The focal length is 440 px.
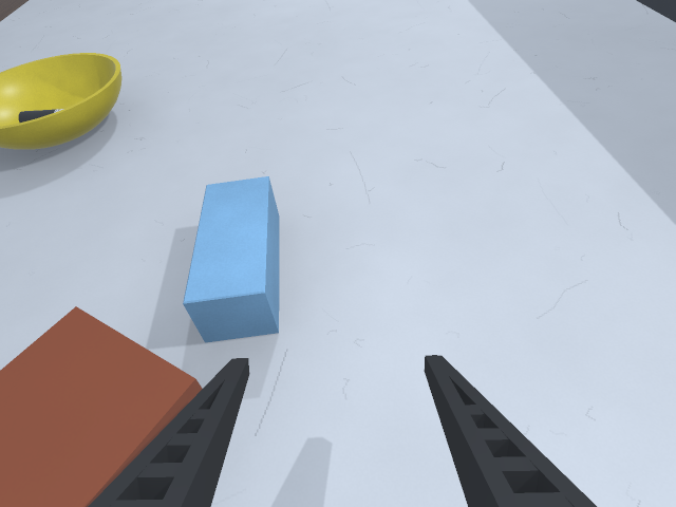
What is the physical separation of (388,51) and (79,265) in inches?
10.06

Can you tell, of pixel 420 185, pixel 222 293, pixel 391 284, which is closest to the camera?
pixel 222 293

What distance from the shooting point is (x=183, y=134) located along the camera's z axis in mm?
274

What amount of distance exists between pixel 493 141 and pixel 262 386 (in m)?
0.173

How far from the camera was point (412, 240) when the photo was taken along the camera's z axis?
19.0 cm

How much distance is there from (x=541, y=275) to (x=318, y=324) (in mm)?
87

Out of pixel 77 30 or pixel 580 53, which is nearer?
pixel 580 53

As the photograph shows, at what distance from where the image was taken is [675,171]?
204mm

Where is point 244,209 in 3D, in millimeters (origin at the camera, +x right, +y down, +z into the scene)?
(-37, -18, 177)

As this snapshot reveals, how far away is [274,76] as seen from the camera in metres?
0.320

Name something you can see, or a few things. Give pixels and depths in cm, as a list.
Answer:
- block [236,262]: 15.7 cm
- bowl [57,92]: 31.5 cm

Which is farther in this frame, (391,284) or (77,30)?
(77,30)

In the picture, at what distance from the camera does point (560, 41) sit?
31.2 cm

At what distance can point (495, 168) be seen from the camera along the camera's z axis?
0.718 ft

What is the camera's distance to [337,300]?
0.562 ft

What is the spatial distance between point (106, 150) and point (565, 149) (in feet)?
0.855

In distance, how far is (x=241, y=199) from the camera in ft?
0.598

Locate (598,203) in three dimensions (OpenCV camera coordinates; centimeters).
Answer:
(11.4, -2.2, 19.4)
